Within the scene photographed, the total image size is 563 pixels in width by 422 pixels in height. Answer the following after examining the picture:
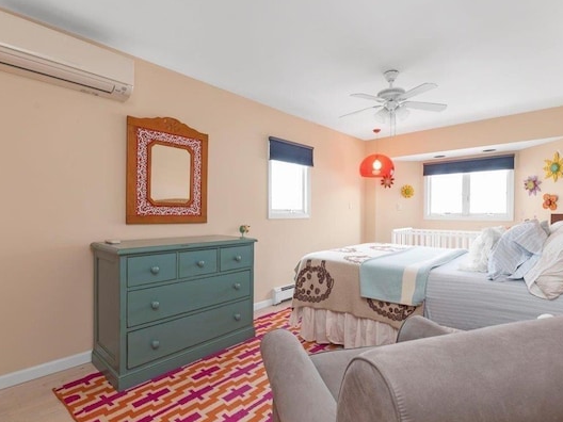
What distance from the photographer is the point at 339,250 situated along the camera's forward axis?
10.00ft

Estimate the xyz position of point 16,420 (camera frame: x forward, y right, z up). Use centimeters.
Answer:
(180, -145, -115)

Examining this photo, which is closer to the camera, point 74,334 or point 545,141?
point 74,334

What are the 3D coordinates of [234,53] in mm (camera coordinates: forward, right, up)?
(2585, -380, 1289)

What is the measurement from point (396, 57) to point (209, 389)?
9.35ft

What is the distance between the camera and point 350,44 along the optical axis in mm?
2343

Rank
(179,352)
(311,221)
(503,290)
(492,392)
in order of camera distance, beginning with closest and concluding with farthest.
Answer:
(492,392) → (503,290) → (179,352) → (311,221)

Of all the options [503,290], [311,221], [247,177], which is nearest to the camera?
[503,290]

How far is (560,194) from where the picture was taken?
374cm

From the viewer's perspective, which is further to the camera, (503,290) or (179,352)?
(179,352)

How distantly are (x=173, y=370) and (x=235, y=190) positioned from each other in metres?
1.82

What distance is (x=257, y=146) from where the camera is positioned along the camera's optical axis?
3.67m

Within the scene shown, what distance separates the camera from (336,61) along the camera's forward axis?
2.62 meters

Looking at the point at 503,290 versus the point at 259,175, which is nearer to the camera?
the point at 503,290

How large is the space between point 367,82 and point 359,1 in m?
1.19

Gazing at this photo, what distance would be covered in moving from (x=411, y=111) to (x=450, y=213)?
6.89 feet

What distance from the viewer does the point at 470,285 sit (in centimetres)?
197

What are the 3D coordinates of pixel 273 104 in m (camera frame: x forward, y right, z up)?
(3.75, -0.08, 1.28)

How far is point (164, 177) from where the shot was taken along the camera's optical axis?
285cm

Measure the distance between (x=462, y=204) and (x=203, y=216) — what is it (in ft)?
13.5

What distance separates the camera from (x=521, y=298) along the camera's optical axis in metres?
1.75

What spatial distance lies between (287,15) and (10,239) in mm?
2333

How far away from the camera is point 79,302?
2.42 metres
